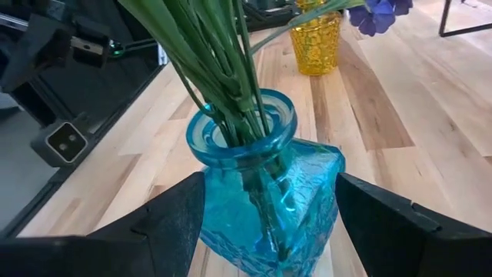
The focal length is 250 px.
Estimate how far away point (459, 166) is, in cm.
20.3
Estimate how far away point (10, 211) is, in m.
1.658
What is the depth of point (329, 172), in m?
0.120
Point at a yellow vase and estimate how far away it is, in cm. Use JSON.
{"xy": [315, 35], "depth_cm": 34.0}
